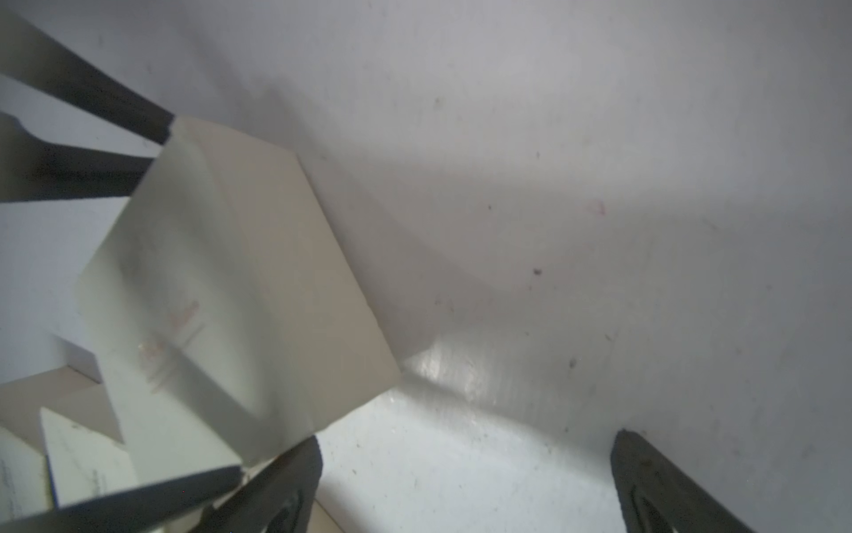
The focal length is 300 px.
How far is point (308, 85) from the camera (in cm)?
10.6
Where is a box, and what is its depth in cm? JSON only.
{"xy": [240, 285], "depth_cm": 8.4}
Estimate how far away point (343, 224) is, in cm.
11.1
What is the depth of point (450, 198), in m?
0.098
